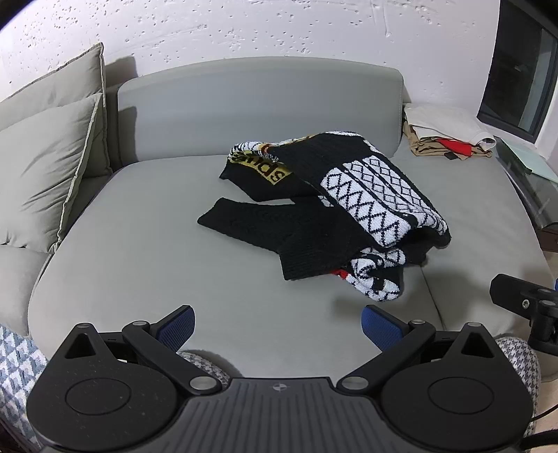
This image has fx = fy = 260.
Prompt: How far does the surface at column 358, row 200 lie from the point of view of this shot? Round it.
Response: 33 centimetres

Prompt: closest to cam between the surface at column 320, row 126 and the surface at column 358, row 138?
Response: The surface at column 358, row 138

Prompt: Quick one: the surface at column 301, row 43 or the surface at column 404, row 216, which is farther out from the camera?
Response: The surface at column 301, row 43

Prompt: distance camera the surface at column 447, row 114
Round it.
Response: 50 centimetres

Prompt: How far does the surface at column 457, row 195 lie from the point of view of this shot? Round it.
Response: 44 centimetres

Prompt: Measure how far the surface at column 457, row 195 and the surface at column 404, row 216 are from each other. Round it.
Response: 28 centimetres

